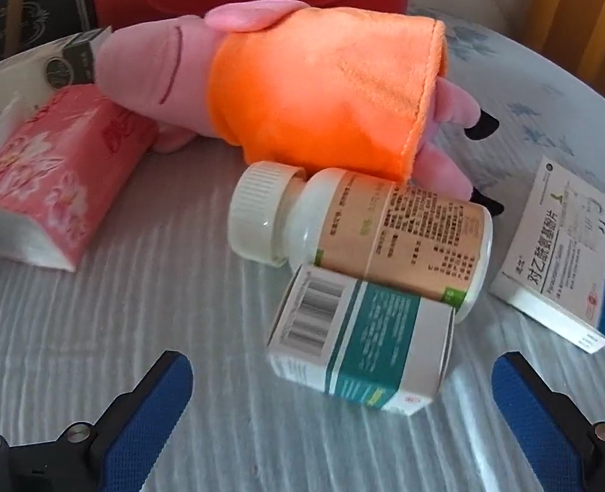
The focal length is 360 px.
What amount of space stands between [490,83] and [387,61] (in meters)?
0.253

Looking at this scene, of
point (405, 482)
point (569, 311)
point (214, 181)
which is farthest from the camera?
point (214, 181)

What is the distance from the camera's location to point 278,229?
14.2 centimetres

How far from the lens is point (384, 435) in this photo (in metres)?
0.126

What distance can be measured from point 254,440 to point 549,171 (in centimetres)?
23.1

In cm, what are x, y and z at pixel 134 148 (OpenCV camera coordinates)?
(-10.5, -5.9, 20.3)

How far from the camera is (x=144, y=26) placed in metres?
0.158

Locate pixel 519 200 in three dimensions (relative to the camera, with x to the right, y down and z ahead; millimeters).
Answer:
(138, -30, 202)

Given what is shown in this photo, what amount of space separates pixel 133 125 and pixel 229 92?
3.16 inches

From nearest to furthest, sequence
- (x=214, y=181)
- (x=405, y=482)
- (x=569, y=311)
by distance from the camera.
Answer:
(x=405, y=482)
(x=569, y=311)
(x=214, y=181)

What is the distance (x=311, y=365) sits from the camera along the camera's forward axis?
0.367 feet

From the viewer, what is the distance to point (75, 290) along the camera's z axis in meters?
0.167

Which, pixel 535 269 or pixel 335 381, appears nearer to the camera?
pixel 335 381

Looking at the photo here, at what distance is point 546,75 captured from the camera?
0.334 meters

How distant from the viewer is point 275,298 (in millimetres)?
164

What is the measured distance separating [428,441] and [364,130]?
0.125 metres

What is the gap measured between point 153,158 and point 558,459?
10.05 inches

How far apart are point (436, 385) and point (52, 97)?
27.8 cm

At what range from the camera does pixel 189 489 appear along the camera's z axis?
0.113 m

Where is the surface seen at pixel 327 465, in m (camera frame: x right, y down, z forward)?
(0.008, 0.083, 0.120)

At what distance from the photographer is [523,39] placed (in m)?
0.460

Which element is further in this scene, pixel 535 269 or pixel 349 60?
pixel 535 269
